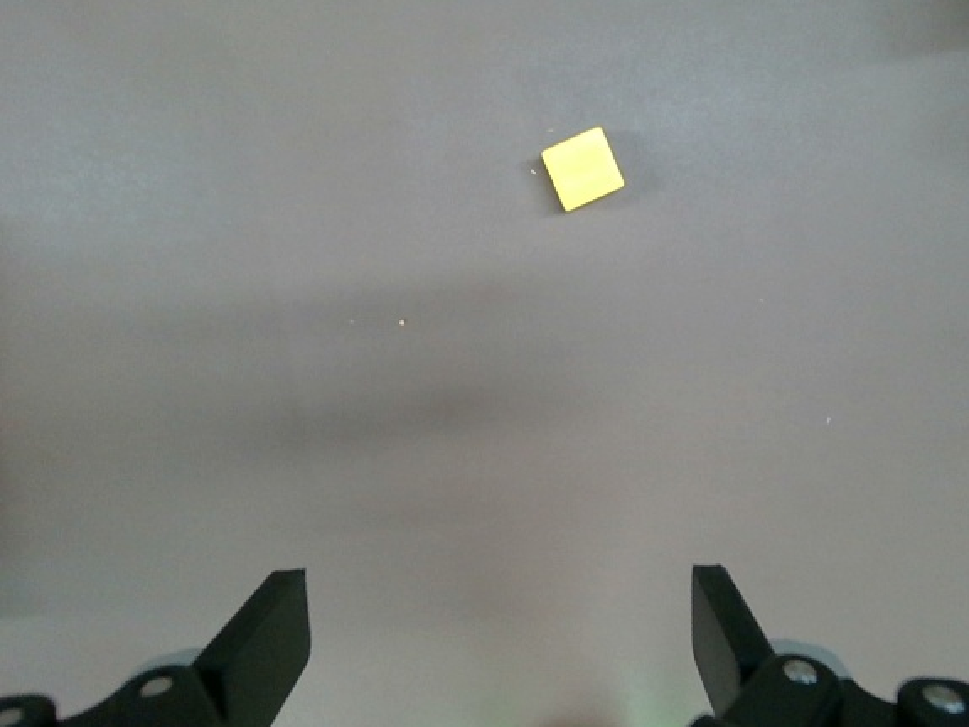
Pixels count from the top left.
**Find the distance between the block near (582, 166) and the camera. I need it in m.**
0.495 meters

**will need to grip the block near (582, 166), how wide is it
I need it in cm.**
4.8 centimeters

